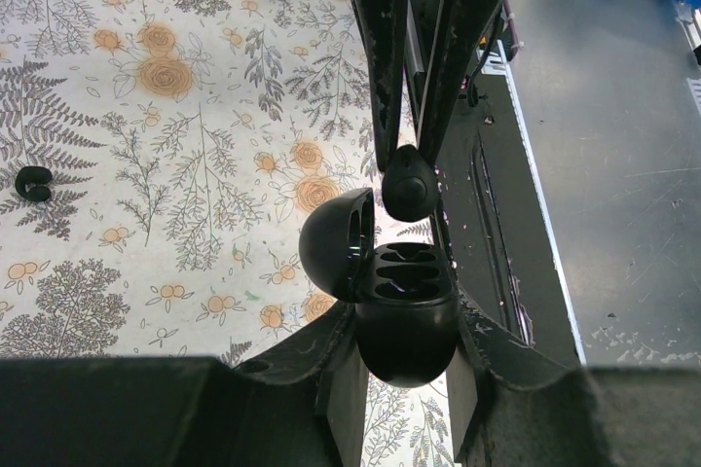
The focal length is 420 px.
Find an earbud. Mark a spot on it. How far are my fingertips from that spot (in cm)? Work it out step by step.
Where the fingertips would meet: at (407, 290), depth ≈ 14.9 cm
Earbud: at (34, 175), depth ≈ 30.6 cm
Forward = object depth - fingertip depth = 30.6 - 14.9 = 15.7 cm
Right of the fingertips ≈ -27.8 cm
Down from the fingertips ≈ -6.5 cm
Straight-line distance = sqrt(forward^2 + right^2 + down^2) = sqrt(15.7^2 + (-27.8)^2 + (-6.5)^2) = 32.6 cm
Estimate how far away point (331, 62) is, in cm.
43.8
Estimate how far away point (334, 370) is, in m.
0.08
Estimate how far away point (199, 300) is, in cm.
32.8
